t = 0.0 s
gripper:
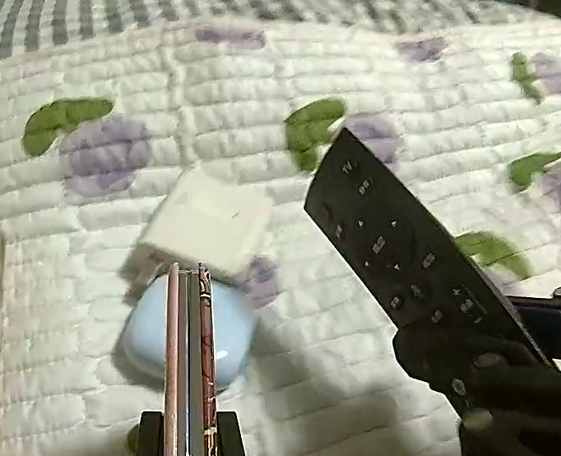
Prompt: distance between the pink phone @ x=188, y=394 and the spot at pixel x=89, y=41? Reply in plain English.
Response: Best guess: 248 millimeters.

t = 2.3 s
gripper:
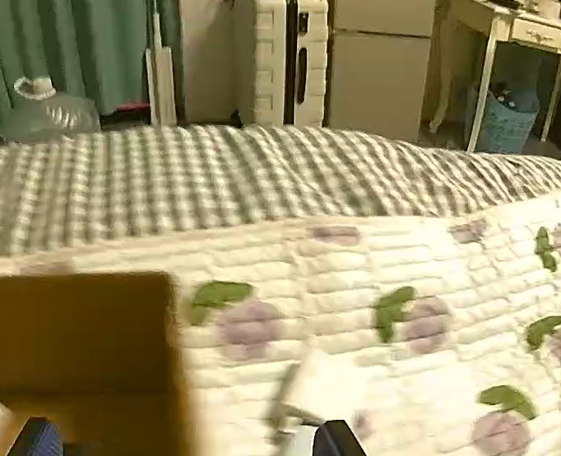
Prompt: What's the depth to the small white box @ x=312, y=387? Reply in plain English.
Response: Somewhere near 321 millimeters.

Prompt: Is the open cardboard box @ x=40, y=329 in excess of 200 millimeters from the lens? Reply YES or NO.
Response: YES.

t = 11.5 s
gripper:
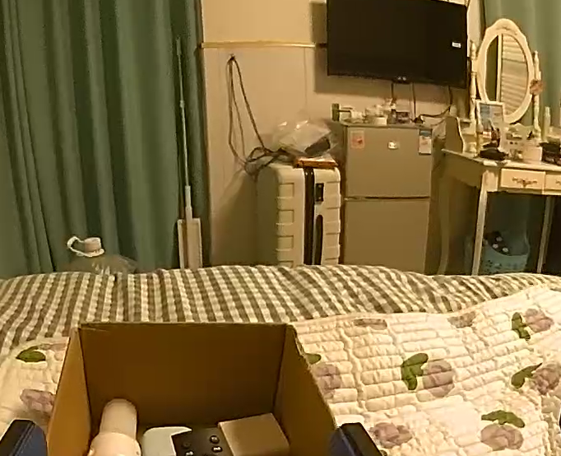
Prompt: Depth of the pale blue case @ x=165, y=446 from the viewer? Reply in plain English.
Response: Its depth is about 384 millimeters.

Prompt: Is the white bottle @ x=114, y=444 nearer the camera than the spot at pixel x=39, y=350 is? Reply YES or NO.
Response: YES.

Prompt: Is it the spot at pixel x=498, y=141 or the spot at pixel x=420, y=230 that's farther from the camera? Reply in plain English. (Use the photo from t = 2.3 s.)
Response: The spot at pixel x=498, y=141, by depth.

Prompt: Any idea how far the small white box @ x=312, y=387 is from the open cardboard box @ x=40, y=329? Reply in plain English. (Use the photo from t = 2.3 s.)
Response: About 175 millimeters, straight-line.

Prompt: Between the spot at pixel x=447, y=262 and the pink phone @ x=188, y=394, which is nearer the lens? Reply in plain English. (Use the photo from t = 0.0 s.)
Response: Should be the pink phone @ x=188, y=394.

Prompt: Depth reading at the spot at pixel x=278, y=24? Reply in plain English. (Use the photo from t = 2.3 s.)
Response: Somewhere near 1647 millimeters.

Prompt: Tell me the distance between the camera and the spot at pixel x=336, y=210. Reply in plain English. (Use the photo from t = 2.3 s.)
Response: I'd say 450 millimeters.

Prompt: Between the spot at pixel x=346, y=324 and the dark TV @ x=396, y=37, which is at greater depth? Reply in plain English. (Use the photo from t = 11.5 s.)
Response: The dark TV @ x=396, y=37 is the farther one.

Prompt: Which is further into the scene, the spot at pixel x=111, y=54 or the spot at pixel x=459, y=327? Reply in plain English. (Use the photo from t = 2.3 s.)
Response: The spot at pixel x=111, y=54, by depth.

